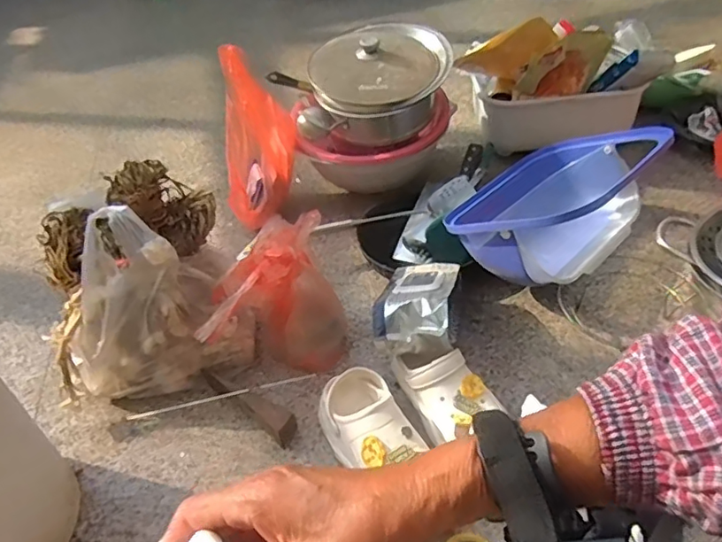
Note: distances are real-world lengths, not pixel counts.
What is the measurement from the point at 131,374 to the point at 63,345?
0.363ft

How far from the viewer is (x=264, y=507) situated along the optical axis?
292 millimetres

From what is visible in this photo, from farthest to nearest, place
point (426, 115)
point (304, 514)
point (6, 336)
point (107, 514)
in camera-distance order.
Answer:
point (426, 115) → point (6, 336) → point (107, 514) → point (304, 514)

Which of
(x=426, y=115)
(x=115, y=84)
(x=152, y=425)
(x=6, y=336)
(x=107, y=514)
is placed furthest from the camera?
(x=115, y=84)

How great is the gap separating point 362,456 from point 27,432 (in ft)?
1.456

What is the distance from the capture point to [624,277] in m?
1.027

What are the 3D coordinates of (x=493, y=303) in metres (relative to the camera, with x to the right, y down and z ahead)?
(0.240, 0.059, 1.023)

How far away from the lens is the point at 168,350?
0.889m

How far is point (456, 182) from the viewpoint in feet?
3.954

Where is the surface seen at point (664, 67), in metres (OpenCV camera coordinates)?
(0.671, -0.449, 1.245)

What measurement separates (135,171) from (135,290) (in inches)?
7.33

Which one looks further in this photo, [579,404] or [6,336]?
[6,336]

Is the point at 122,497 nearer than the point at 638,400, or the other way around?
the point at 638,400

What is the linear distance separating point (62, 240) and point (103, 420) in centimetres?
29.9

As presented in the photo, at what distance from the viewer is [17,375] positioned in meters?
1.008

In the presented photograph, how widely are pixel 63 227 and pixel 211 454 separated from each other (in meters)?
0.444

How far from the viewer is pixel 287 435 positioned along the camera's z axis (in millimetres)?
824

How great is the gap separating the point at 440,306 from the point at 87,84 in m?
1.911

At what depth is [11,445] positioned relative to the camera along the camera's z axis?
0.702 meters

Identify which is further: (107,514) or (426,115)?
(426,115)

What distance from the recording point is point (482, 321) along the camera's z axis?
3.245 ft

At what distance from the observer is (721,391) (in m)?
0.275

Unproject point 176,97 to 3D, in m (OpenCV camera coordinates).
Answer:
(-0.653, -0.613, 1.997)
